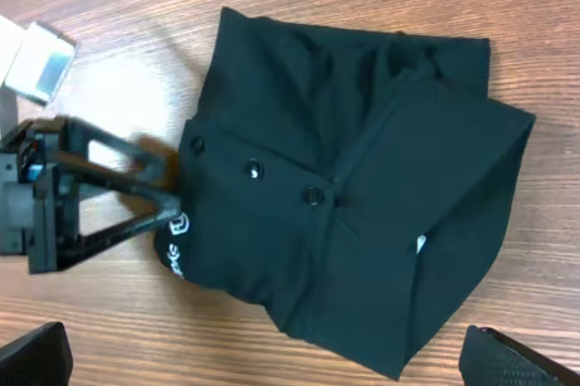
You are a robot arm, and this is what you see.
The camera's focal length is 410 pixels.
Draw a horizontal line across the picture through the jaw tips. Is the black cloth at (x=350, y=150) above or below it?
above
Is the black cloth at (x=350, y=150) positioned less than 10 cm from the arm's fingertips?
nope
